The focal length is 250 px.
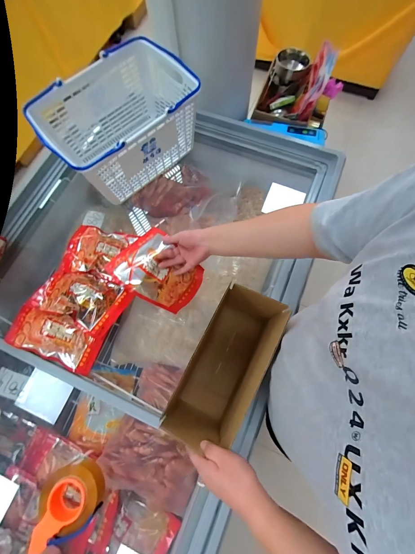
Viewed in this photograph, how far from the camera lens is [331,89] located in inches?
46.68

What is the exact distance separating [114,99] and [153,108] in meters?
0.14

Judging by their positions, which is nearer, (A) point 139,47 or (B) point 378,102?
(A) point 139,47

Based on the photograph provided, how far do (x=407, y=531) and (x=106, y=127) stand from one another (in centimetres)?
109.5

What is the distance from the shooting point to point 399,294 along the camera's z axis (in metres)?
0.23

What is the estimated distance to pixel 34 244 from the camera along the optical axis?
917 millimetres

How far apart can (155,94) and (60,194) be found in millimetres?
480

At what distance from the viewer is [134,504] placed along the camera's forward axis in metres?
0.74

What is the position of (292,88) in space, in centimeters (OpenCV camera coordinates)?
(39.6, -88.1, 117.6)

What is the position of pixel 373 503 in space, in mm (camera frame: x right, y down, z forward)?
(136, 185, 206)

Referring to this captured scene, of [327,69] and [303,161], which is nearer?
[303,161]

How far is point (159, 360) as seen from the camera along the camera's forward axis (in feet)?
2.65

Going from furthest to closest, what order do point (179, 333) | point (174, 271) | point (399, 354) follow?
point (179, 333), point (174, 271), point (399, 354)

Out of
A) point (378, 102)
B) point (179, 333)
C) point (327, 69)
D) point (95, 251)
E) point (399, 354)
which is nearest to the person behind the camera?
point (399, 354)

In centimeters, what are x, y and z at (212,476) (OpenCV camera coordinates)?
(0.7, 31.0, 39.1)

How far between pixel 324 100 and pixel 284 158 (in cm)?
61.6

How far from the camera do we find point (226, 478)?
38.4 cm

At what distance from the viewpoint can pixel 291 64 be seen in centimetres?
117.3

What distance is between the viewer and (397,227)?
247 mm

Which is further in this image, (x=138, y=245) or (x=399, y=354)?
(x=138, y=245)

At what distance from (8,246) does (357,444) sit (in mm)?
1061

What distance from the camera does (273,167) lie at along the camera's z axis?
3.050 ft

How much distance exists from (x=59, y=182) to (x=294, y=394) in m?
1.00
